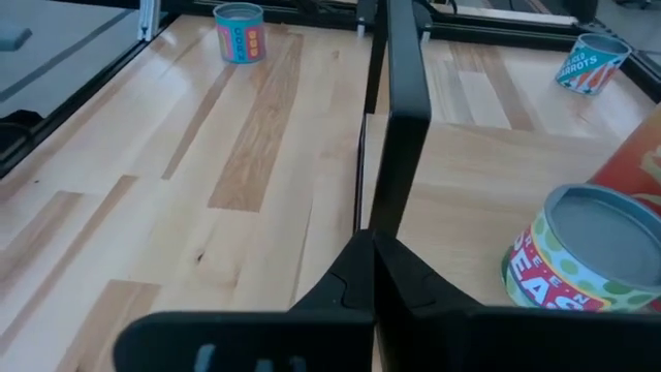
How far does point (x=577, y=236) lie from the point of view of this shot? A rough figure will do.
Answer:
Approximately 7 in
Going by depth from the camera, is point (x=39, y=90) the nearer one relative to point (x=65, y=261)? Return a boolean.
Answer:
False
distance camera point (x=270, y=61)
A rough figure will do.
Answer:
Approximately 19 in
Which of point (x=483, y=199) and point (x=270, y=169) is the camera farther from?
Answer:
Point (x=270, y=169)
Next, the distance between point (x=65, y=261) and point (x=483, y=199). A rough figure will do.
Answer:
Approximately 12 in
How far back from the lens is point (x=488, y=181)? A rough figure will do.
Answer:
Approximately 11 in
